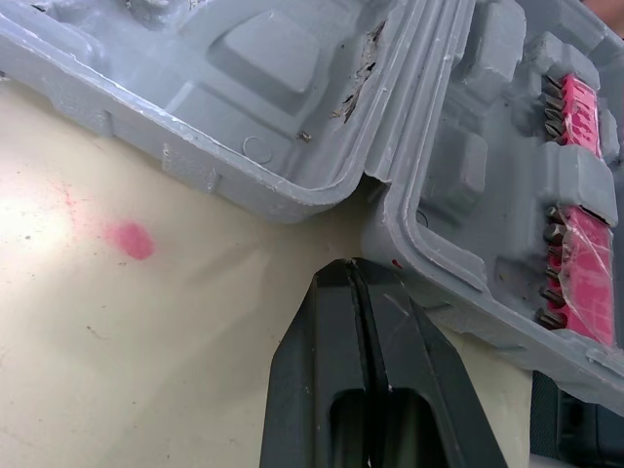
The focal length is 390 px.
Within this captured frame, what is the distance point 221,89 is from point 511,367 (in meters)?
0.13

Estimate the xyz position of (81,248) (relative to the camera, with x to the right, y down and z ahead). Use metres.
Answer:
(-0.054, 0.003, 0.088)

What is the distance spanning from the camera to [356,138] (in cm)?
9.2

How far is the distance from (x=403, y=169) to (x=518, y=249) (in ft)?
0.22

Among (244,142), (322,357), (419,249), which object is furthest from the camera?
(244,142)

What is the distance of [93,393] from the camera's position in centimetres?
7.9

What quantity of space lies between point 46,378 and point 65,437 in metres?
0.01

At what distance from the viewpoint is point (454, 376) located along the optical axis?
0.200 ft

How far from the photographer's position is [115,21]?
0.10 meters

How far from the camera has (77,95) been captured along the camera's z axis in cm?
7.7

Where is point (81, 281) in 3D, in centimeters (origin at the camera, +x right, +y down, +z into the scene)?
(-5.3, 1.1, 8.6)

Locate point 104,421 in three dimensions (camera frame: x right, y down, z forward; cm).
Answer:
(-4.4, 3.9, 7.8)

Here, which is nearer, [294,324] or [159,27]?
[294,324]

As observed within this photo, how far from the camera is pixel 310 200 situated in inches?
3.16

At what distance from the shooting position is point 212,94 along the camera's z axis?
0.11 metres

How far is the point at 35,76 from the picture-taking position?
0.254ft

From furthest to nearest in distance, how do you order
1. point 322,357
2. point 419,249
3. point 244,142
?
point 244,142, point 419,249, point 322,357

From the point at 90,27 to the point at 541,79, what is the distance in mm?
189

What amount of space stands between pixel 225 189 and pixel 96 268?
3.5 centimetres

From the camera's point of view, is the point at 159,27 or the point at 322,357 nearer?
the point at 322,357

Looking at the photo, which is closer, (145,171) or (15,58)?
(15,58)

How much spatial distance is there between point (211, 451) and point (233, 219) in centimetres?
5.6

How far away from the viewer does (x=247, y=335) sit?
95 mm
